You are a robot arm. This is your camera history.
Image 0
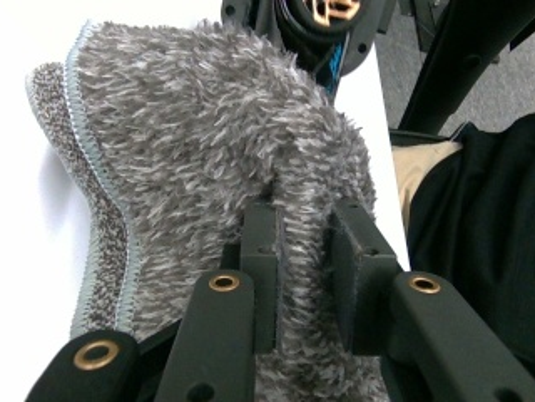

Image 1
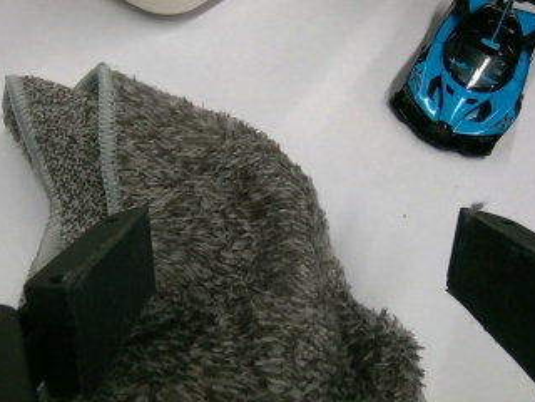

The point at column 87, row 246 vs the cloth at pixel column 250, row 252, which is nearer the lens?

The point at column 87, row 246, it seems.

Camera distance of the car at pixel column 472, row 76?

About 0.216 m.

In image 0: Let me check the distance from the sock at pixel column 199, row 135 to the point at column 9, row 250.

I get 0.133 m.

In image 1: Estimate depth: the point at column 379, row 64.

Close to 0.247 m.

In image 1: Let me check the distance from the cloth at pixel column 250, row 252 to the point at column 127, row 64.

Best guess: 0.149 m.

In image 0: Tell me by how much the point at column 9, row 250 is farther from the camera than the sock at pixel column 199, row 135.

By about 0.072 m.

